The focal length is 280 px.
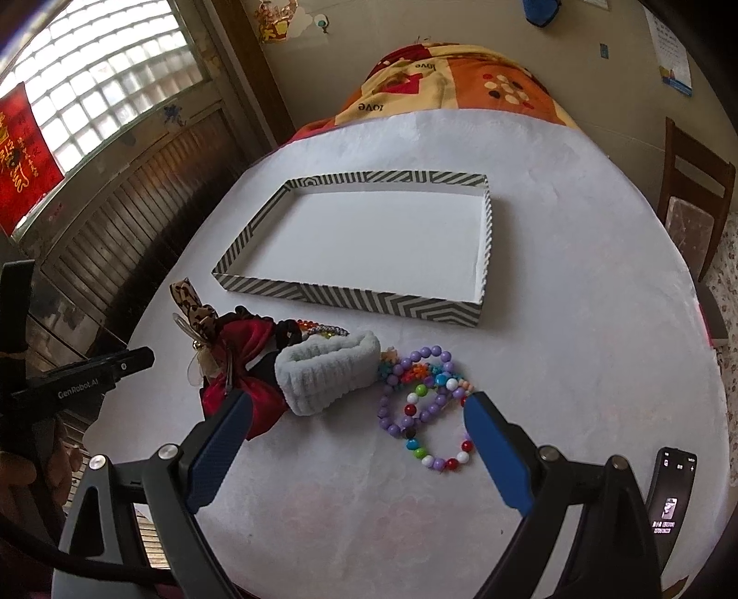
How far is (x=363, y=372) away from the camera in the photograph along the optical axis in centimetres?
21.3

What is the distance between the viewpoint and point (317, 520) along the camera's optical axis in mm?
182

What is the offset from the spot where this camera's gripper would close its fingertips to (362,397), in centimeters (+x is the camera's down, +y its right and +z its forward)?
(3.5, 0.4, 10.6)

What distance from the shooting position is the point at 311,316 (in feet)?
0.986

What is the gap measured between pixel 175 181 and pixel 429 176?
57.2 cm

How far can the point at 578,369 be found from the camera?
0.632ft

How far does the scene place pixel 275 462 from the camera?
21.8 cm

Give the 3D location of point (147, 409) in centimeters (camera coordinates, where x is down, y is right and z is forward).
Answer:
(12.6, -27.8, 28.6)

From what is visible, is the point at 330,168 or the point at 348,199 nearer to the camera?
the point at 348,199

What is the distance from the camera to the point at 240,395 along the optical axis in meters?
0.104

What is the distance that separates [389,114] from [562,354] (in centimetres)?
52.1

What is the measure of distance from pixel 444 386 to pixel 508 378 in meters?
0.061

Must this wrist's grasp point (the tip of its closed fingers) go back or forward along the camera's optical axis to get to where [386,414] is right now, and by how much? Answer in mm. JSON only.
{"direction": "forward", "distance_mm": 86}

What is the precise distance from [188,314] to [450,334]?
0.240 meters

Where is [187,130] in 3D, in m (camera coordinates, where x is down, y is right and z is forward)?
(-0.459, -0.420, 0.497)

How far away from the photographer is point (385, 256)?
12.78 inches

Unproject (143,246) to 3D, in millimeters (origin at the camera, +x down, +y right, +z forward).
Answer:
(-149, -465, 475)

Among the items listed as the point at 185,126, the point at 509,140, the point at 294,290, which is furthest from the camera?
the point at 185,126

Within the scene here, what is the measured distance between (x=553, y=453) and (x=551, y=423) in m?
0.159

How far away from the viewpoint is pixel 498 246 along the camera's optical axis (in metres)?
0.293

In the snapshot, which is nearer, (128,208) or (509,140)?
(509,140)

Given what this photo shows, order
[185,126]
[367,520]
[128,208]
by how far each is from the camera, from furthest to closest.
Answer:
[185,126]
[128,208]
[367,520]

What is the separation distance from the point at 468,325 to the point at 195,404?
301 mm

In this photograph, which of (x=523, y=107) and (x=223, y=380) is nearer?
(x=223, y=380)

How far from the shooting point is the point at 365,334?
22.7 cm

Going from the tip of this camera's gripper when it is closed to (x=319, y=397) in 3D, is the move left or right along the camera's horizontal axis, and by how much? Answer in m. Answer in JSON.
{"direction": "left", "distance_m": 0.028}

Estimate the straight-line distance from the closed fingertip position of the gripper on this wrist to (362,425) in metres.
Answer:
0.108
